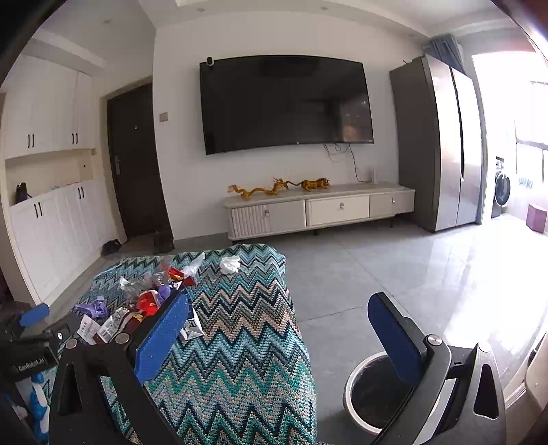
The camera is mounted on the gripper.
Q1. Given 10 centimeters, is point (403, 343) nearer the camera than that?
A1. yes

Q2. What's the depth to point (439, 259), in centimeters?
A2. That's 122.0 centimeters.

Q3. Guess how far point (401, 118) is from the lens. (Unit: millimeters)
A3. Maybe 1694 millimeters.

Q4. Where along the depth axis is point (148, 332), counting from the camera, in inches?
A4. The depth is 2.7 inches.

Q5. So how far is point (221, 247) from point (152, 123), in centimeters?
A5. Roughly 177.3 centimeters in a straight line.

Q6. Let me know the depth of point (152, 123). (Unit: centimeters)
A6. I'd estimate 195.9 centimeters.

